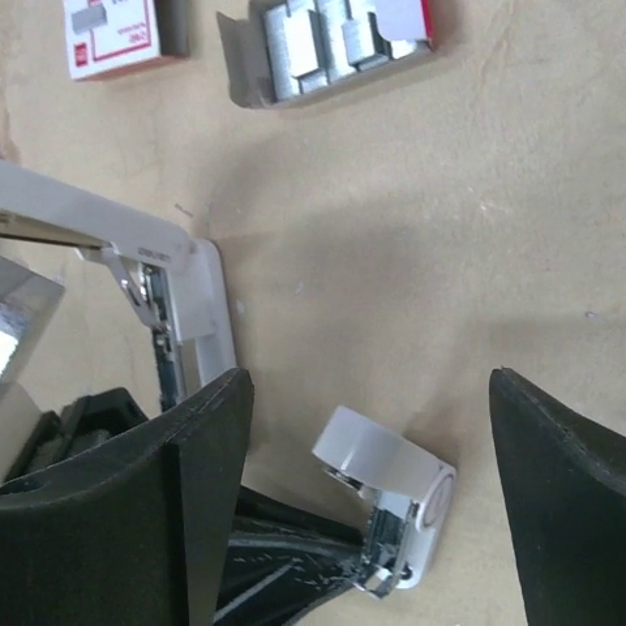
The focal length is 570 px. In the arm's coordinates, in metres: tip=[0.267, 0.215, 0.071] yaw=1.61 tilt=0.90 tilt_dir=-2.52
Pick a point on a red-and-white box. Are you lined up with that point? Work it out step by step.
Red-and-white box: pixel (124, 33)
Where the gripper would land if it went straight down: (470, 339)
Offset right in the picture: about -0.156 m
Offset up in the picture: about 0.122 m
Picture right, in the arm's axes = (cos(yaw), sin(yaw)) = (cos(1.61), sin(1.61)) = (-0.039, 0.999)
Picture up, in the arm's axes = (-sin(yaw), cos(yaw)) = (-0.999, -0.039)
Move = offset right * picture right + offset up * picture up = -0.156 * (-0.039, 0.999) + 0.122 * (-0.999, -0.039) = (-0.116, -0.161) m
New position = tip + move = (0.267, 0.215) + (-0.116, -0.161) = (0.151, 0.054) m
Distance to move = sqrt((-0.116)^2 + (-0.161)^2) = 0.198 m
Lined up (within 0.02 m)? 0.198 >= 0.02, so no
